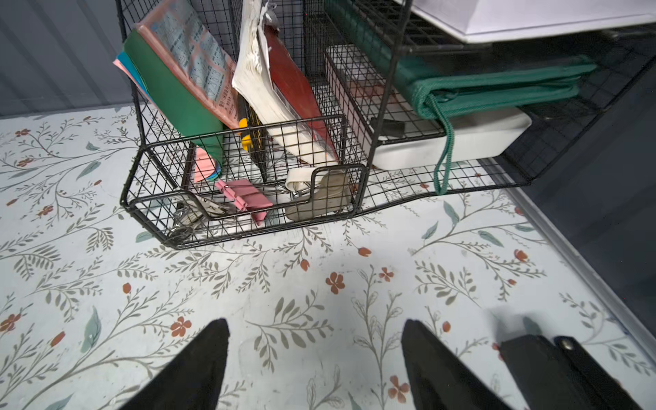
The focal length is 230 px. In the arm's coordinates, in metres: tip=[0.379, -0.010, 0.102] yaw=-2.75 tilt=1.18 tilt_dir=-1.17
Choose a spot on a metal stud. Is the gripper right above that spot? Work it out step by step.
Metal stud: at (567, 346)
Going straight down, the gripper lands at: (319, 368)
Error right in the picture ≈ 0.165 m
Error up in the picture ≈ 0.010 m
Picture right, in the arm's axes = (cos(yaw), sin(yaw)) = (cos(-2.75), sin(-2.75)) = (-0.924, -0.382)
Picture up, in the arm's axes = (-sin(yaw), cos(yaw)) = (0.382, -0.924)
Move = error right × picture right + error up × picture up = 0.165 × (-0.924, -0.382) + 0.010 × (0.382, -0.924) = (-0.149, -0.072) m
Target = tip + move = (0.379, -0.010) + (-0.149, -0.072) = (0.230, -0.082) m
Length of the move = √((-0.149)² + (-0.072)²) = 0.165 m
Lined up (within 0.02 m)? 0.165 ≥ 0.02, so no
